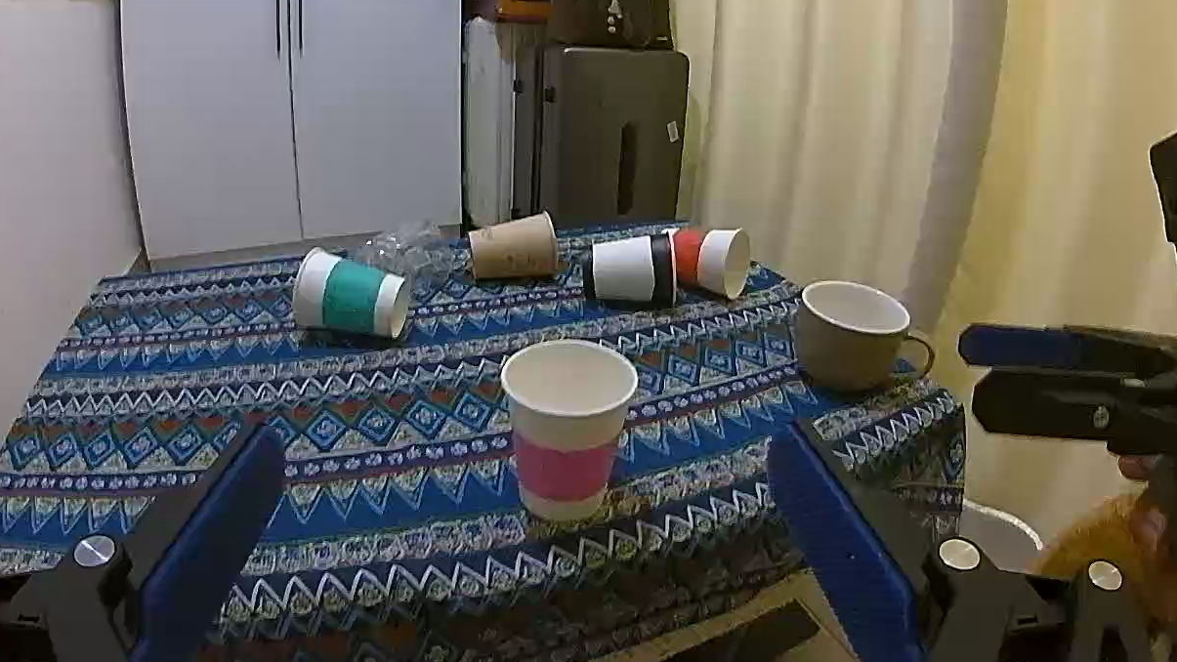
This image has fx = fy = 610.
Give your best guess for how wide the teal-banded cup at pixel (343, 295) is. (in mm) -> ~62 mm.
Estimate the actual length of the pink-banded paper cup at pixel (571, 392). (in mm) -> ~108 mm.
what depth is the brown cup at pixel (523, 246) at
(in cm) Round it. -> ~63 cm.
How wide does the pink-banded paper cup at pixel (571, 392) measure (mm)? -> ~61 mm.
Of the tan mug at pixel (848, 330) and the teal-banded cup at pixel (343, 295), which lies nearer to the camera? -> The tan mug.
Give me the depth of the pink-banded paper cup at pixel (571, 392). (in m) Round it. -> ~0.35 m.
